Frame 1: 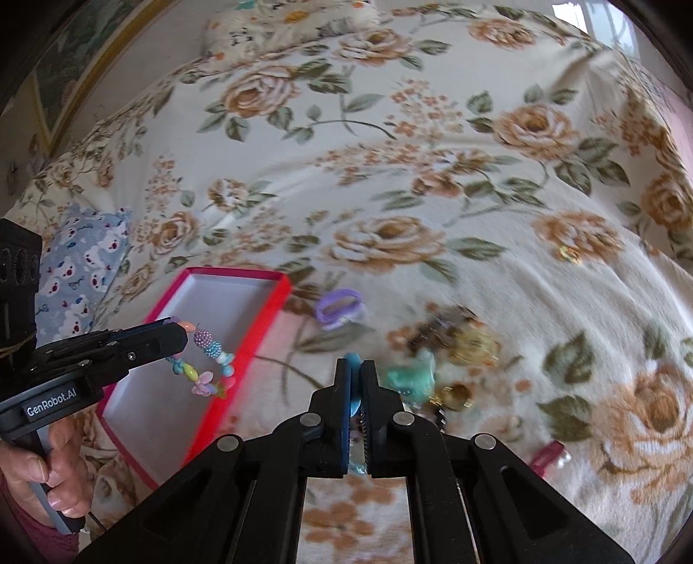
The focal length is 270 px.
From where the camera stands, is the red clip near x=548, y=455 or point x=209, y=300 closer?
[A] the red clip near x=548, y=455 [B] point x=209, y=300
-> [A]
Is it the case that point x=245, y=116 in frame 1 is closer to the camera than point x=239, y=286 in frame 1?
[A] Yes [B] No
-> [B]
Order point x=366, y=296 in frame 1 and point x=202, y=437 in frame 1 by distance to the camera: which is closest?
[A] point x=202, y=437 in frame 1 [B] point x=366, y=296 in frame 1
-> [A]
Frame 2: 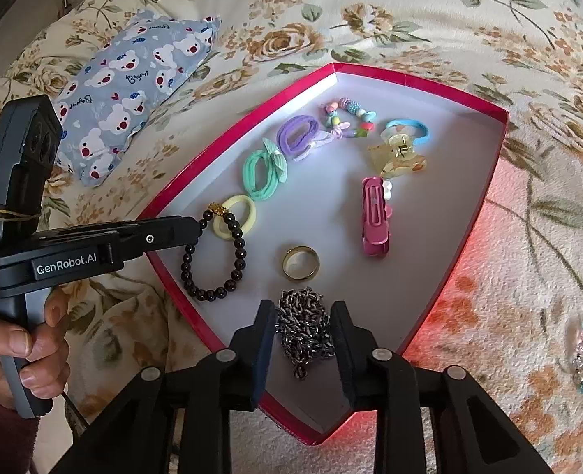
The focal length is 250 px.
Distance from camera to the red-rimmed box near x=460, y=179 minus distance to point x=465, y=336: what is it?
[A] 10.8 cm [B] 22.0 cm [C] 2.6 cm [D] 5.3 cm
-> [D]
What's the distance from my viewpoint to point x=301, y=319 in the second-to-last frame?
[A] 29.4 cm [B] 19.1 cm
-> [A]
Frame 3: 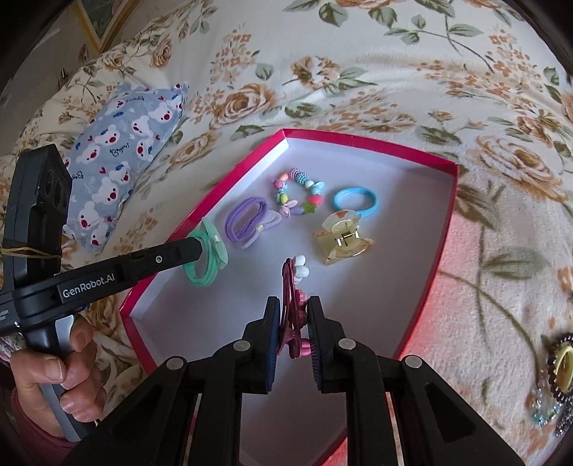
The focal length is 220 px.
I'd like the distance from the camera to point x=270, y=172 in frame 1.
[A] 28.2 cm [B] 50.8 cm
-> [B]
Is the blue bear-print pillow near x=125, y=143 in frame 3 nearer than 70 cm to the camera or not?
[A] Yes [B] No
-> [A]
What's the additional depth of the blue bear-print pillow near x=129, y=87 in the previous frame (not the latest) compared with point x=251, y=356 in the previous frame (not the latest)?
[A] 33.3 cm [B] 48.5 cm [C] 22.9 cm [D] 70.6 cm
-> [A]
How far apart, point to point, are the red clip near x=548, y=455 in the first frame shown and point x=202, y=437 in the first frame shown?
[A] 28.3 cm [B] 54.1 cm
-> [A]
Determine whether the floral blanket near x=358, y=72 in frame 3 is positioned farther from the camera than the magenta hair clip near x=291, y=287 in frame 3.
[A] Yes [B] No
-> [A]
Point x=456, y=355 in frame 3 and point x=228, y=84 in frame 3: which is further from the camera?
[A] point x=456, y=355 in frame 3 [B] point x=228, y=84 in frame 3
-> [B]
